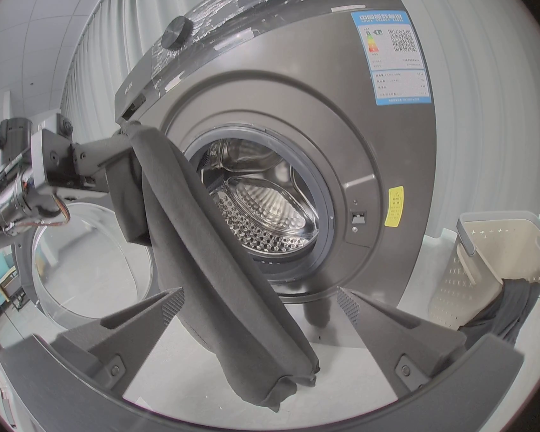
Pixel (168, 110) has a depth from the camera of 22.2 centimeters.
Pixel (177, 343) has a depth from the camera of 49.6 centimeters.
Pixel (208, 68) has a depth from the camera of 16.6 centimeters.
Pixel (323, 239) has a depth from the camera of 24.9 centimeters.
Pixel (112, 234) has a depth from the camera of 26.1 centimeters.
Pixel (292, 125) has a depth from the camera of 18.9 centimeters.
